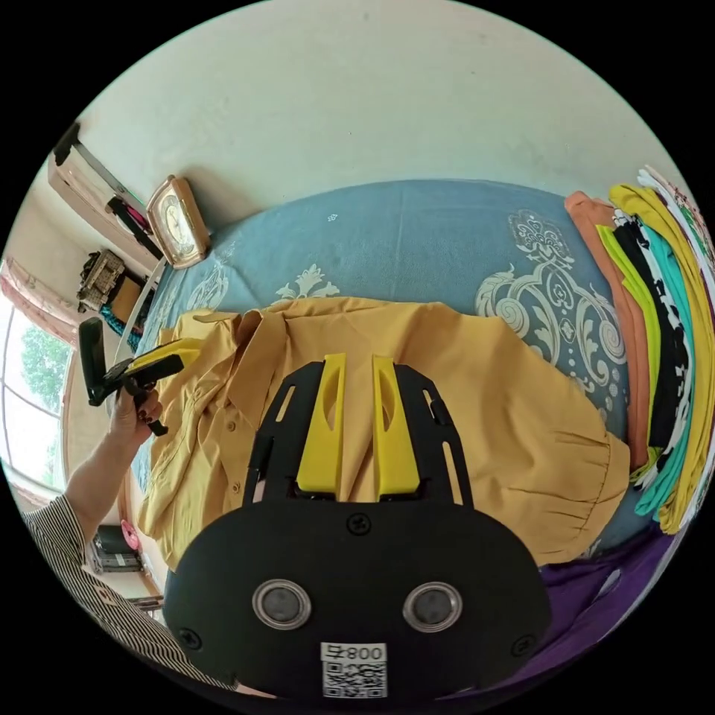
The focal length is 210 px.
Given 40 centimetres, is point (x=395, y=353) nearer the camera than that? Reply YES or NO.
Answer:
YES
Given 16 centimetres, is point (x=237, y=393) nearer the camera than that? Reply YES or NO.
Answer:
NO
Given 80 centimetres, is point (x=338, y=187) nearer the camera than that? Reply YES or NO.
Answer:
YES
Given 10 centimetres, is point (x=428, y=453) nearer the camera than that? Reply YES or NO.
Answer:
YES
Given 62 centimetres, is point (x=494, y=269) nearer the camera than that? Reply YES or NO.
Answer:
YES
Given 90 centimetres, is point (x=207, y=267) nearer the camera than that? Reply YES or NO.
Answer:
YES
